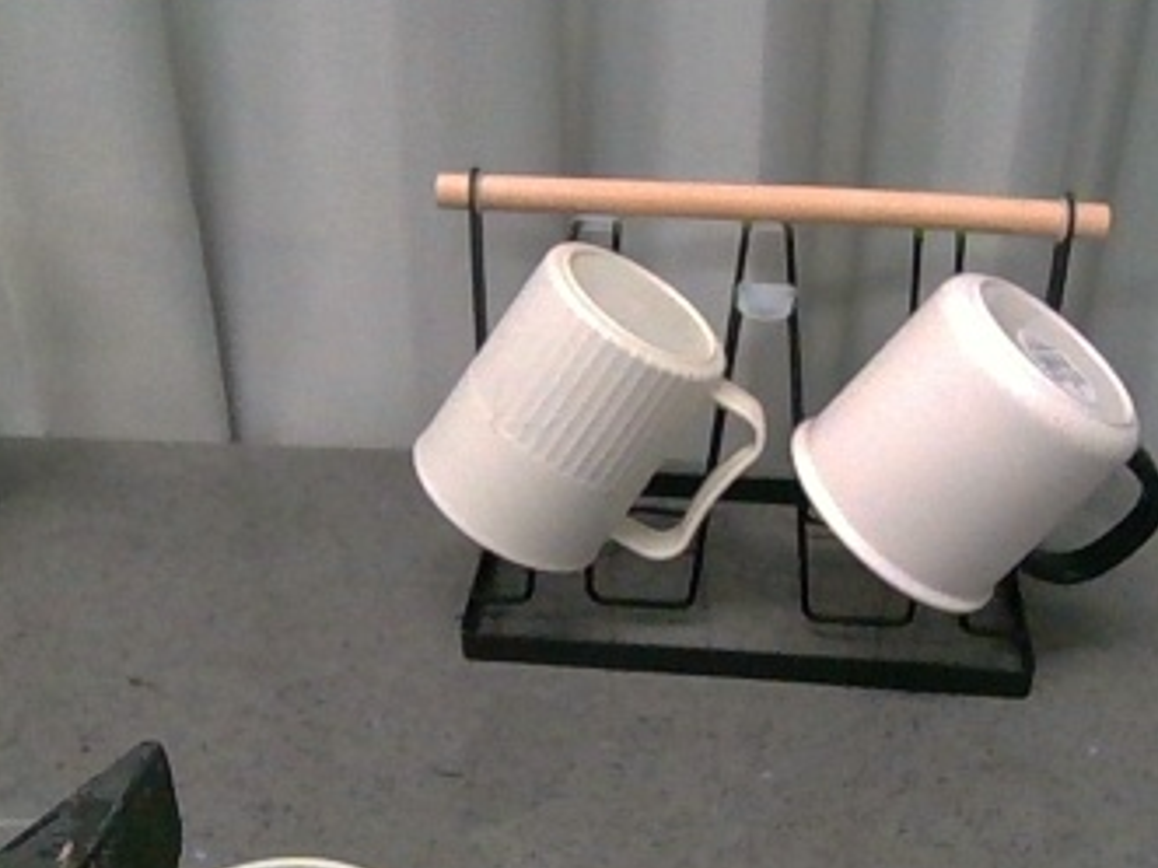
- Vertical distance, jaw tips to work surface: 0.283 m.
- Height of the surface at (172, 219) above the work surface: 0.118 m.
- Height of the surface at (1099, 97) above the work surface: 0.175 m.
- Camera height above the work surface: 0.353 m.
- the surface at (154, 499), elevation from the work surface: 0.000 m.
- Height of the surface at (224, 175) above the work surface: 0.135 m.
